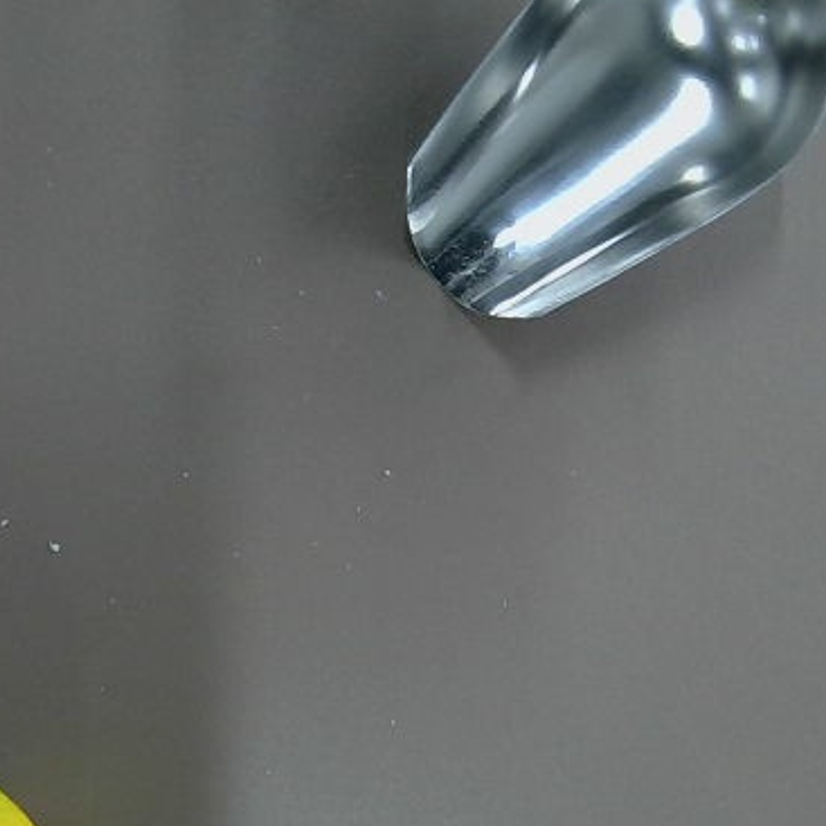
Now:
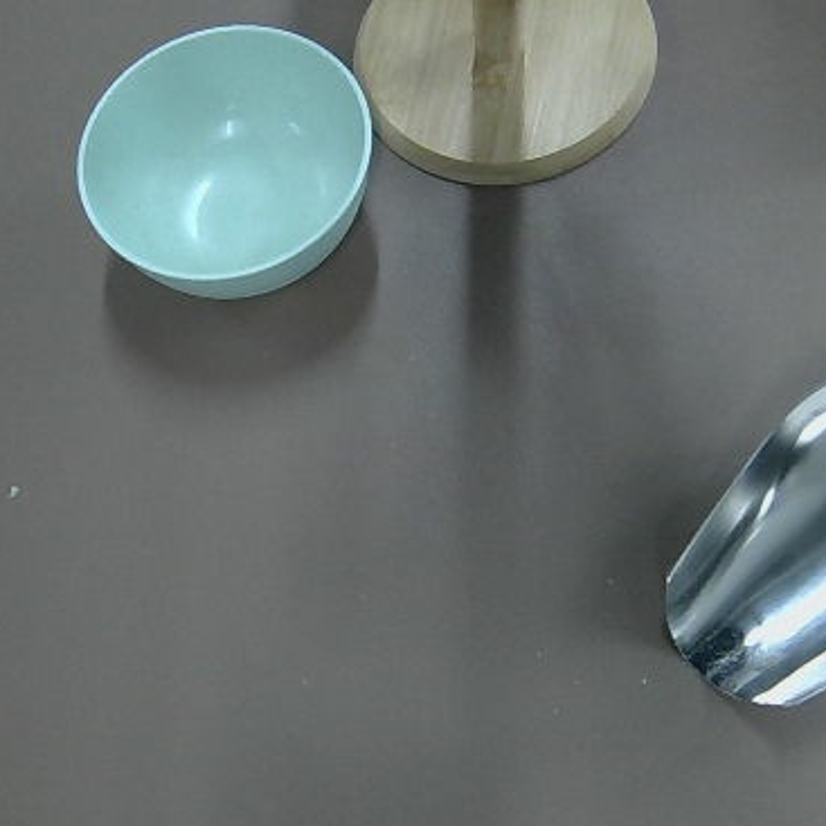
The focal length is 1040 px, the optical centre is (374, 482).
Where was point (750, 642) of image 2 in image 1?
[498, 247]
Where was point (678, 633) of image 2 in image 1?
[418, 236]
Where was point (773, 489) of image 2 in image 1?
[536, 63]
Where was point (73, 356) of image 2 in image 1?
out of view
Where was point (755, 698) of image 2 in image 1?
[498, 310]
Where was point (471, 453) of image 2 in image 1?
[187, 6]
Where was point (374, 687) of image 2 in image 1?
[61, 294]
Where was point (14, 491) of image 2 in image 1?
out of view
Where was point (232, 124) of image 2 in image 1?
out of view
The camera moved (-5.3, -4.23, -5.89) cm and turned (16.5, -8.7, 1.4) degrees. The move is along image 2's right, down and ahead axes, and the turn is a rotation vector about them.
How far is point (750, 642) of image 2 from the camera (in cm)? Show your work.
Match in image 1: (498, 247)
Lens distortion: small
Corrected for the turn = (498, 247) rotated by (-16.5, 8.7, -1.4) degrees = (656, 544)
Shift in y = 544 - 642 = -98 px
Pixels from centre = 544 - 482 = 62 px
Depth = (focal length * move down - pixels from centre * move ahead) / shift = (1040 * (-4.23) - 62 * (-5.89)) / (-98) = (-4399.2 - (-365.18)) / (-98) = -4034.02 / (-98) = 41.2 cm
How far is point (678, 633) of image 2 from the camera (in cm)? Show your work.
Match in image 1: (418, 236)
Lens distortion: small
Corrected for the turn = (418, 236) rotated by (-16.5, 8.7, -1.4) degrees = (574, 536)
Shift in x = 574 - 678 = -104 px
Pixels from centre = 574 - 374 = 200 px
Depth = (focal length * move right - pixels from centre * move ahead) / shift = (1040 * (-5.3) - 200 * (-5.89)) / (-104) = (-5512 - (-1178)) / (-104) = -4334 / (-104) = 41.7 cm
